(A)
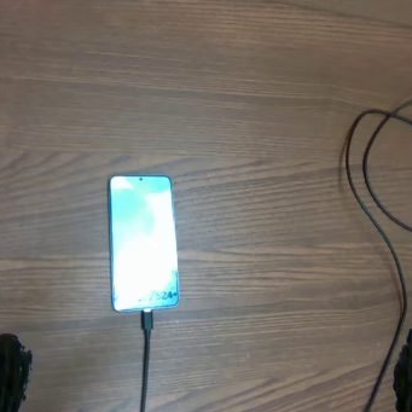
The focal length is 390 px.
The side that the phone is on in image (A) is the left.
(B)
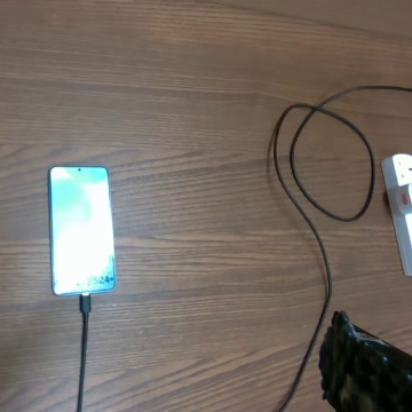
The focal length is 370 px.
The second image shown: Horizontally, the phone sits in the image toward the left.
